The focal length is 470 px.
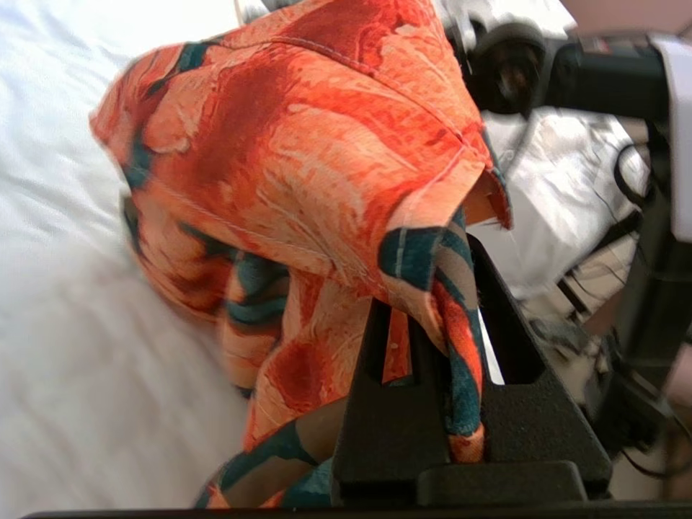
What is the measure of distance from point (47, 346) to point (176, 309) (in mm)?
102

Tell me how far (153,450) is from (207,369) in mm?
81

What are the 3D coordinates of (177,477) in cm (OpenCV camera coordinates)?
(-13.6, 17.8, 39.1)

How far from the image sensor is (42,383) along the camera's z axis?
384 millimetres

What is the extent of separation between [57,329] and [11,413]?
72 millimetres

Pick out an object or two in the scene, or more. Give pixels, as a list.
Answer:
- cloth (303, 145)

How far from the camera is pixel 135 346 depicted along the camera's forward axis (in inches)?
17.00

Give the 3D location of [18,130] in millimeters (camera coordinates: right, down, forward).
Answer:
(-306, -121, 471)

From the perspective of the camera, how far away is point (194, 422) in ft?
1.373

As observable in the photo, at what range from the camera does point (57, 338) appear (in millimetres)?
407

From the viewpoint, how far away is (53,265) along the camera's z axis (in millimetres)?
432

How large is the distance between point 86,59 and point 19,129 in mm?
118

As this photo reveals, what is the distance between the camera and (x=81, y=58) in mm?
534

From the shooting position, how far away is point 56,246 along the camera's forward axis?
438mm

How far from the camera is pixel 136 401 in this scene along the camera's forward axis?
0.408m
